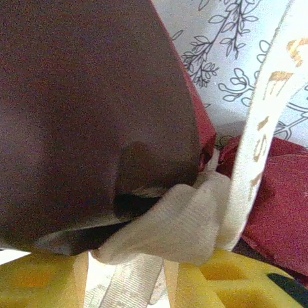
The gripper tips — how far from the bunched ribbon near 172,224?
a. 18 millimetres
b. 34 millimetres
b. 34 millimetres
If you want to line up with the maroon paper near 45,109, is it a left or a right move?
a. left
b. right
a. left
